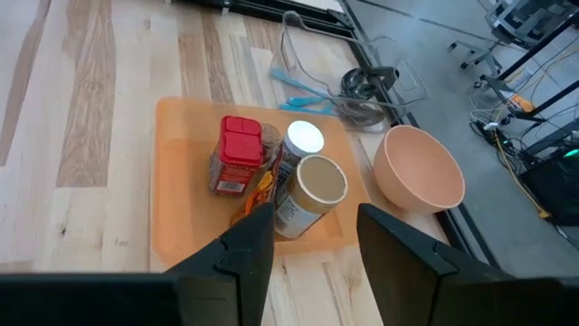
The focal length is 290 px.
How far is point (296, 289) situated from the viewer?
34.7 cm

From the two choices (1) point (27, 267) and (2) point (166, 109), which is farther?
(2) point (166, 109)

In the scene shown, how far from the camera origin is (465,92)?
3048mm

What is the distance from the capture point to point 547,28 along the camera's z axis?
270.6 cm

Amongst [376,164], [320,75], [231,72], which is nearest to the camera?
[376,164]

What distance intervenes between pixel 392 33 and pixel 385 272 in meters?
3.617

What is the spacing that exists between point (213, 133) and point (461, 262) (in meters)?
0.376

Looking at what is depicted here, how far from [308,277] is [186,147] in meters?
0.231

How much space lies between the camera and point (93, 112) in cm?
37.3

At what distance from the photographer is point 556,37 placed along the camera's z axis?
2690mm

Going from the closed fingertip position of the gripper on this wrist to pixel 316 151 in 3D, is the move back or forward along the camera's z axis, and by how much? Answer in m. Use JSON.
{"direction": "forward", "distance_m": 0.220}

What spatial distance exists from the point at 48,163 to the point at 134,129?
98 mm

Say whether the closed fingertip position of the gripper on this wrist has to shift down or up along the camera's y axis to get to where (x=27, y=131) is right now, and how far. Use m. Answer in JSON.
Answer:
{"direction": "up", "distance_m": 0.055}

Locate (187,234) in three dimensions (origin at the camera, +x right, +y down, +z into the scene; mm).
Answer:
(-115, 79, 334)

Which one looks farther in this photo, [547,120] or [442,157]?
[547,120]

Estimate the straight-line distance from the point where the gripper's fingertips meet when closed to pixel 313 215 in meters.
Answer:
0.206

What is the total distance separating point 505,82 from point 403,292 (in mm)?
3903

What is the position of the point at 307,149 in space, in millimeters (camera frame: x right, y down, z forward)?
(19, -16, 325)

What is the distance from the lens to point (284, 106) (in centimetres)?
50.8

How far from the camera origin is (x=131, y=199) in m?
0.331

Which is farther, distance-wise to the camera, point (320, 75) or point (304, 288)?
point (320, 75)

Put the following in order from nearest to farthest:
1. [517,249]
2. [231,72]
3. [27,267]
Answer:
[27,267] < [231,72] < [517,249]

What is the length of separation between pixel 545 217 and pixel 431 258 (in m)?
2.972

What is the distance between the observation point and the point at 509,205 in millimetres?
2222

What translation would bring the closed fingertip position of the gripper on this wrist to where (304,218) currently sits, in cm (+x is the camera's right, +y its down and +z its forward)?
(0.5, 4.0, 20.7)

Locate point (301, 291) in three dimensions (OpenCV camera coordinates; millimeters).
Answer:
(14, 150, 348)

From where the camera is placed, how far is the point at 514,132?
2.818 metres
